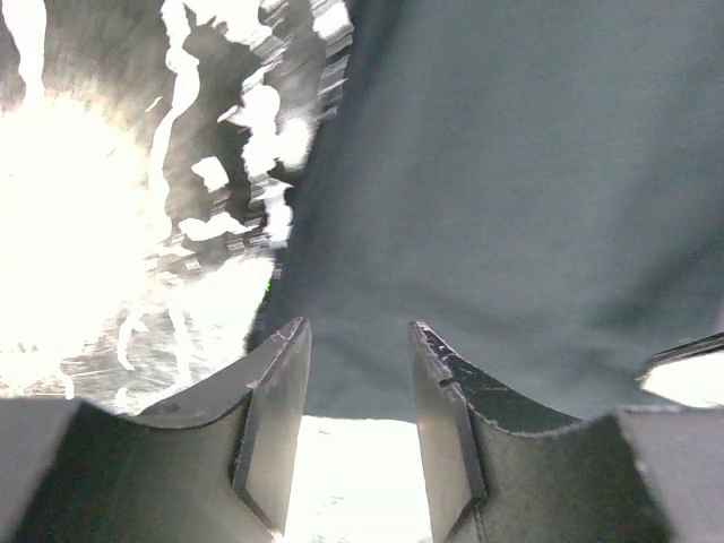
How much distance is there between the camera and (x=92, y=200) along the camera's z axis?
14.7 centimetres

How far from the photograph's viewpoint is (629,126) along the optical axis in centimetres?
20.6

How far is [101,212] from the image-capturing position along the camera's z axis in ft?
0.49

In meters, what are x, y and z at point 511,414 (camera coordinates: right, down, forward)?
(0.025, 0.024, 0.075)

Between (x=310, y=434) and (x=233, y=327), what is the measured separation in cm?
7.3

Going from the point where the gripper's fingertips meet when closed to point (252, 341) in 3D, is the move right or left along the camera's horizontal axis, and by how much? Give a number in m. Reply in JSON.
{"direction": "left", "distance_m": 0.045}

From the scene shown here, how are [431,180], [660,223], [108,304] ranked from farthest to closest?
[660,223] → [431,180] → [108,304]

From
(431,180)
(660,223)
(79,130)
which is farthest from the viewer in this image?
(660,223)

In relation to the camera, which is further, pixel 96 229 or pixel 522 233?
pixel 522 233

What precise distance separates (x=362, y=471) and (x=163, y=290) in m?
0.15

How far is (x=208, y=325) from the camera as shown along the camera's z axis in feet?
0.58

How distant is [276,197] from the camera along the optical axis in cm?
16.6

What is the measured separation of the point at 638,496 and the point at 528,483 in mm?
19

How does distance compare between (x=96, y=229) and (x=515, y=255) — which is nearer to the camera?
(x=96, y=229)

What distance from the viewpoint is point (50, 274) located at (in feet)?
0.50

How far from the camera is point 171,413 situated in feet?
0.23

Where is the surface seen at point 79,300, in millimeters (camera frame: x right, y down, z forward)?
(-103, 9, 158)

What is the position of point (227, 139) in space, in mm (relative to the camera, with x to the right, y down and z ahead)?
(-47, -47, 153)

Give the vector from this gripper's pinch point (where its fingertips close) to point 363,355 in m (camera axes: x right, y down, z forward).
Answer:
(0.002, 0.019, 0.059)

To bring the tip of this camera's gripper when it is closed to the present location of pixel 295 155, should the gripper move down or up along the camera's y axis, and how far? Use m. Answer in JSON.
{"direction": "up", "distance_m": 0.064}

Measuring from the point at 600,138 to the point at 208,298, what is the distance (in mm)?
188

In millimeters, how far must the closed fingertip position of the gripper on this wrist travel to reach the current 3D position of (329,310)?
46

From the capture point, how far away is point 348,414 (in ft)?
0.72

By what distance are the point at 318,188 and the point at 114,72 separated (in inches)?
2.96

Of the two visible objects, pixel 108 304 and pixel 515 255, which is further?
pixel 515 255

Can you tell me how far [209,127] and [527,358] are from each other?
0.654 ft

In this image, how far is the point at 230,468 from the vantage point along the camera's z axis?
0.225 feet
